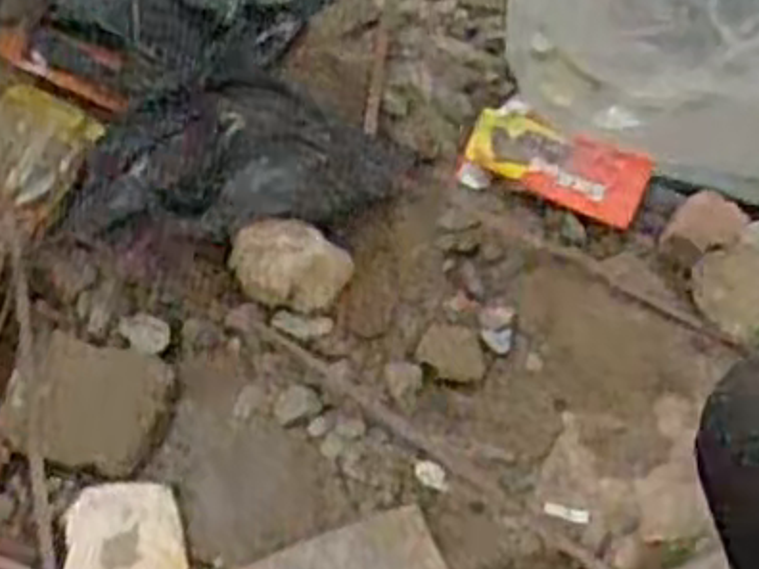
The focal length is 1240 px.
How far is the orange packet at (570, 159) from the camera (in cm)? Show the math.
Edges: (471, 127), (643, 200)
True size ~ 13.4 cm
Size in pixels = sqrt((643 - 471)**2 + (200 - 127)**2) = 187 px
Distance from the camera = focal length * true size / size in pixels = 1240 * 13.4 / 187 = 88.9 cm
